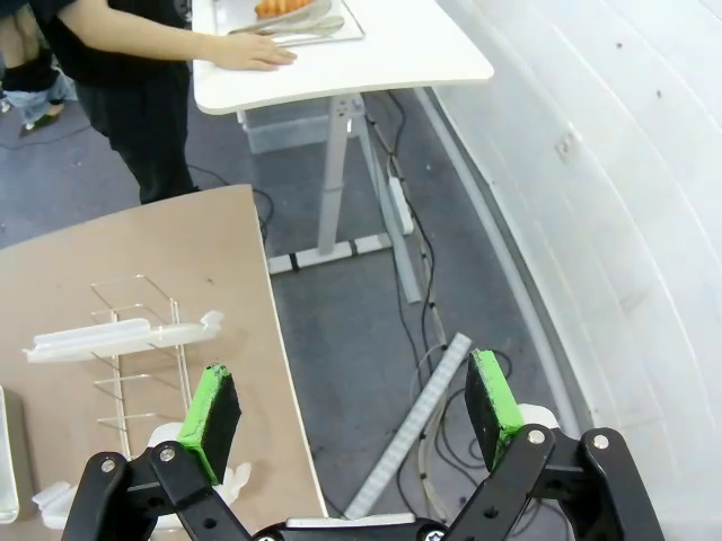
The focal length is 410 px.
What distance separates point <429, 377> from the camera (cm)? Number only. 135.3
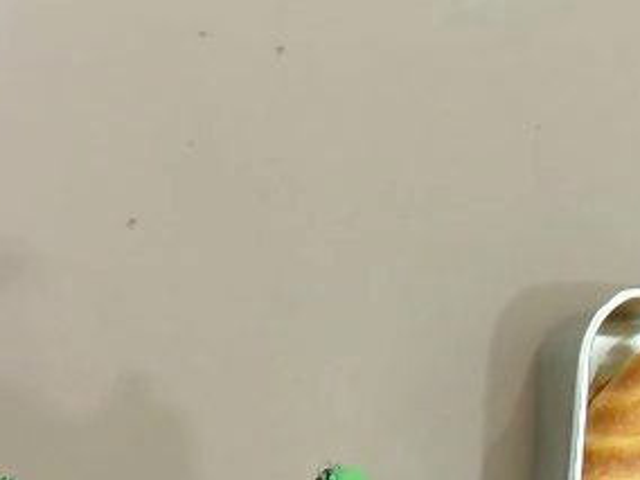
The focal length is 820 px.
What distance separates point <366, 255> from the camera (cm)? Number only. 33.5
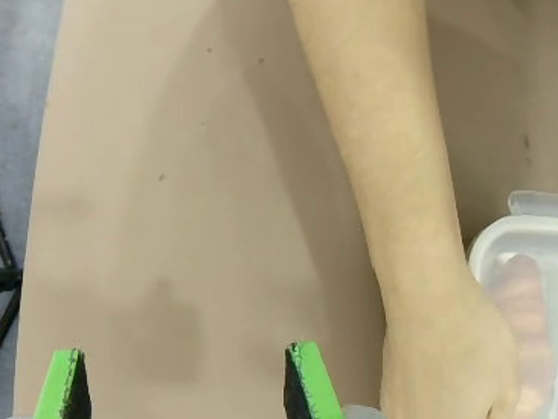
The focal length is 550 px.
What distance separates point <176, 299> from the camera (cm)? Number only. 31.6
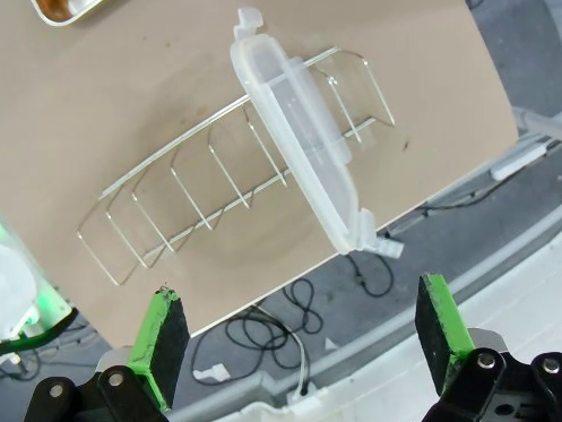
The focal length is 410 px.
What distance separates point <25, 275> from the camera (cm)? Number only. 59.3
